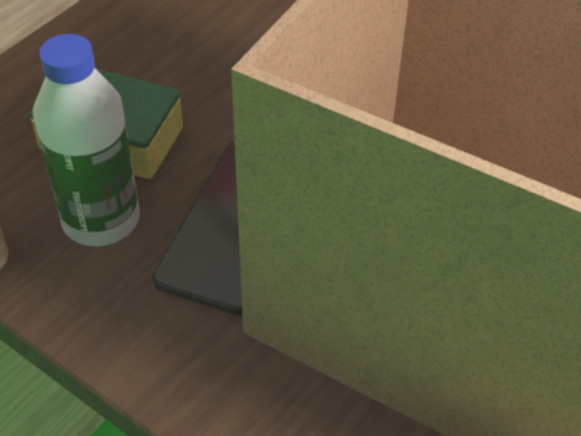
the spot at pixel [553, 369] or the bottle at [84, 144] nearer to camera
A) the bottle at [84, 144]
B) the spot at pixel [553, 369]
B) the spot at pixel [553, 369]
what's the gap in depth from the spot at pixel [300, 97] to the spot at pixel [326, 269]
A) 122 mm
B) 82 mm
B) 82 mm
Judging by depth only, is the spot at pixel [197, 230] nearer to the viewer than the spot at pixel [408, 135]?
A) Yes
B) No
B) No
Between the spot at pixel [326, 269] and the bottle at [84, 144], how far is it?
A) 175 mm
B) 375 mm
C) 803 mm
A) 175 mm
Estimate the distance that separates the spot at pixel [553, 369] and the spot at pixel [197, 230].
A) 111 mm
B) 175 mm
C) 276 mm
C) 276 mm
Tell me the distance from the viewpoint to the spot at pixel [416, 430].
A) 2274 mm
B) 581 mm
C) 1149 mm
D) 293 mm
B) 581 mm
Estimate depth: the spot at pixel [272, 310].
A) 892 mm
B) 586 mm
B) 586 mm
